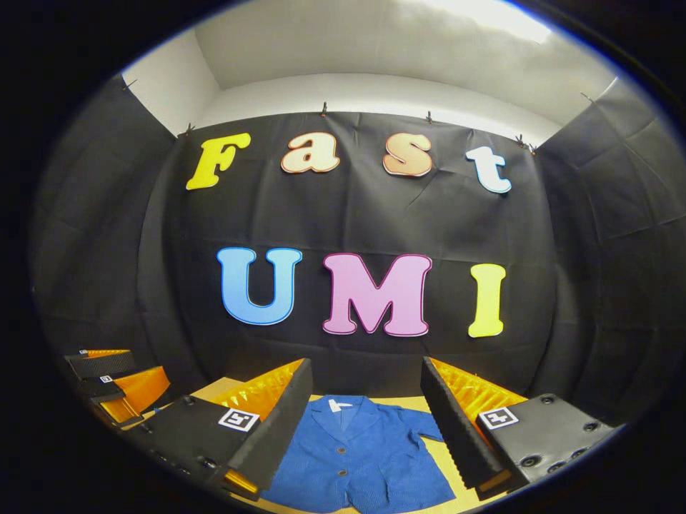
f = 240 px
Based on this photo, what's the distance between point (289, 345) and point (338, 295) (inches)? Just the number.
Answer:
10.9
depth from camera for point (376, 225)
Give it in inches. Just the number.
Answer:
30.3
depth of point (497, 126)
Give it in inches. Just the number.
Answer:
36.0
